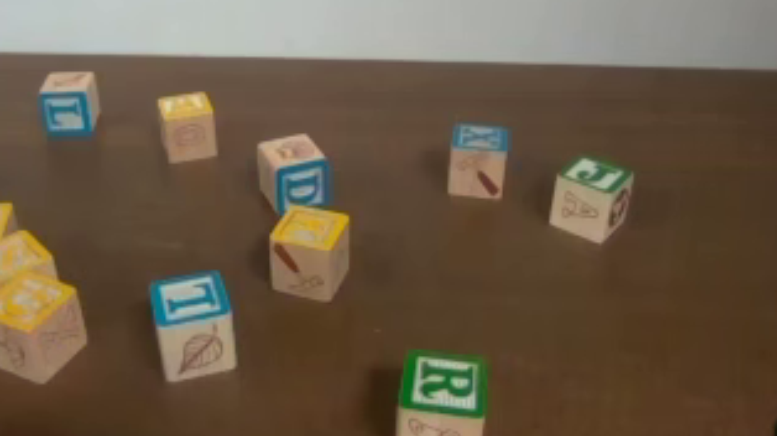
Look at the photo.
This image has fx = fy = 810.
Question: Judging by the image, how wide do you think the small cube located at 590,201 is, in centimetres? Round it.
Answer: Around 4 centimetres

